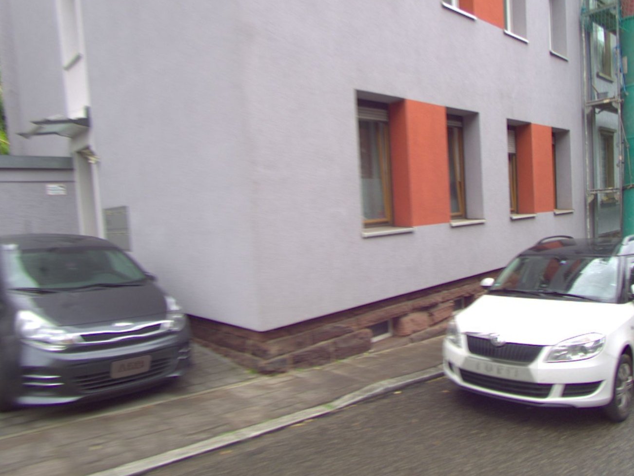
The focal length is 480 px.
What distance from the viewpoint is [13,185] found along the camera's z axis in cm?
917

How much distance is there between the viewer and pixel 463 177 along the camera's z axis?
8.44 metres

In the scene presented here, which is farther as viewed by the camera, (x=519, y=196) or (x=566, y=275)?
(x=519, y=196)

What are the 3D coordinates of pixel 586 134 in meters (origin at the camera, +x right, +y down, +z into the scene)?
(6.52, -2.42, 11.33)

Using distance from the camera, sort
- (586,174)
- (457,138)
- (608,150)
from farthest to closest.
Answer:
(608,150) → (586,174) → (457,138)

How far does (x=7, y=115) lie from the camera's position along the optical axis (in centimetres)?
1274

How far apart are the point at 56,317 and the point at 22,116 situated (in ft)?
33.9

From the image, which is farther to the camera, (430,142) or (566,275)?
(430,142)

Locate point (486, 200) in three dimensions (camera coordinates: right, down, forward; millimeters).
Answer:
(2971, -617, 8248)

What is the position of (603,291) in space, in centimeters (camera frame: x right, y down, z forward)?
(278, 49, 453)

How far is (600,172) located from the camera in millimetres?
12423

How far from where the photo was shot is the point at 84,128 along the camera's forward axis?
357 inches

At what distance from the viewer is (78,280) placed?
5.37 metres

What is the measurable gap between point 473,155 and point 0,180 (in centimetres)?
841

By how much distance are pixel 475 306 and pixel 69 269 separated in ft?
15.6

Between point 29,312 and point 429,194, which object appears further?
point 429,194

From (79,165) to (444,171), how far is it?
23.0ft

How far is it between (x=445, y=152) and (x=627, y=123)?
515 centimetres

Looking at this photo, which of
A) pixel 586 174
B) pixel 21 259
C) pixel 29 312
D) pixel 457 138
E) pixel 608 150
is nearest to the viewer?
pixel 29 312

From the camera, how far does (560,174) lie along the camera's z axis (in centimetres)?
1104

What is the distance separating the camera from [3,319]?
179 inches

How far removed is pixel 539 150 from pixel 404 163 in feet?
13.9

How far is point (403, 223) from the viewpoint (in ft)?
23.2
